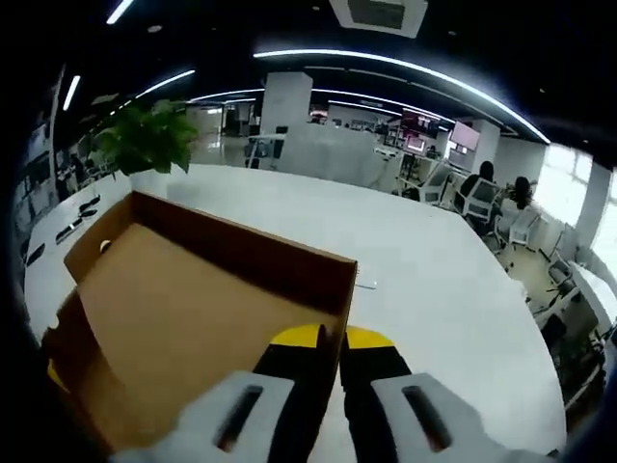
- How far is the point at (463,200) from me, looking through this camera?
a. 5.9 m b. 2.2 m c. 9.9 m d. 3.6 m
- b. 2.2 m
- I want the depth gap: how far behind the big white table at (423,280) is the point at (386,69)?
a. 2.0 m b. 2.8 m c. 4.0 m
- b. 2.8 m
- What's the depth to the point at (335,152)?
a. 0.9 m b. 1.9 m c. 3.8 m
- a. 0.9 m
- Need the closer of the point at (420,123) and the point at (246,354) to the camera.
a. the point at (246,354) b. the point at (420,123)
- a. the point at (246,354)
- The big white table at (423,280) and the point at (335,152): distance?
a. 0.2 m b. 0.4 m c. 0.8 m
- c. 0.8 m
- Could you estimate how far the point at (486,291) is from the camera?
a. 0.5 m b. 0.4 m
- b. 0.4 m
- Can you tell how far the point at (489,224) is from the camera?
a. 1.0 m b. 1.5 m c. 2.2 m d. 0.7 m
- c. 2.2 m
